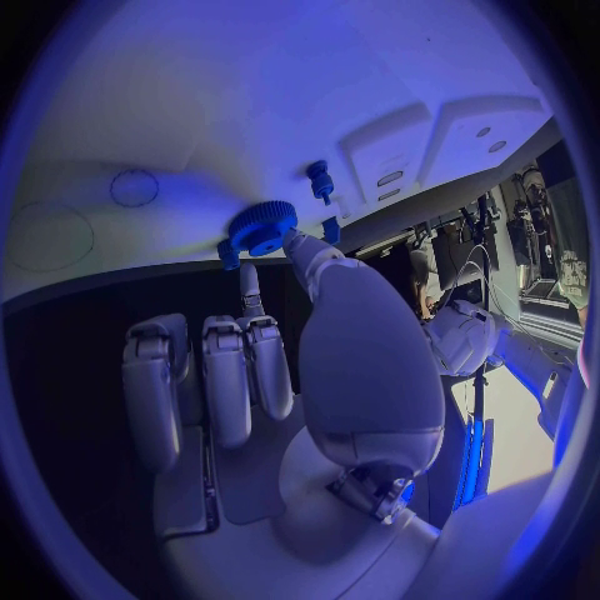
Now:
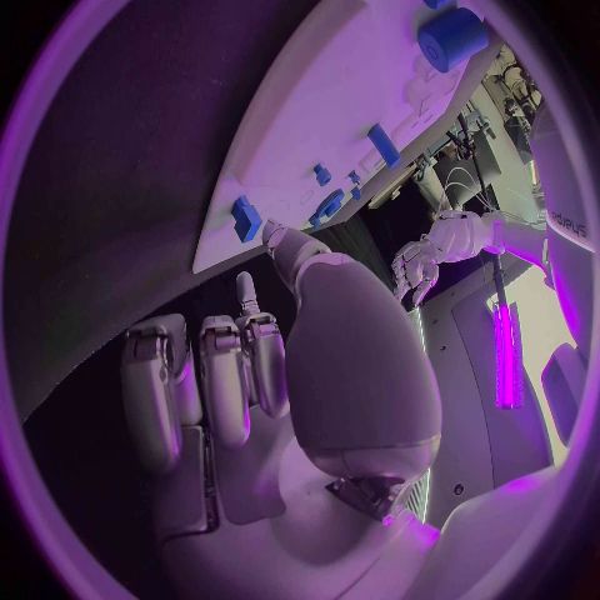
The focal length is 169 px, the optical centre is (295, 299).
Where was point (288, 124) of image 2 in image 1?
out of view
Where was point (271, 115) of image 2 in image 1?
out of view
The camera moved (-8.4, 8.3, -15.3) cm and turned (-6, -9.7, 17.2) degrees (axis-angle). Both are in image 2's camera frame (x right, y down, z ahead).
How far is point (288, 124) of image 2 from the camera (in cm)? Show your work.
Match in image 1: out of view, so can't triangulate
Estimated depth ≈ 7.2 cm
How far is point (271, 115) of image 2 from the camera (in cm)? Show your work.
Match in image 1: out of view, so can't triangulate
Estimated depth ≈ 6.5 cm
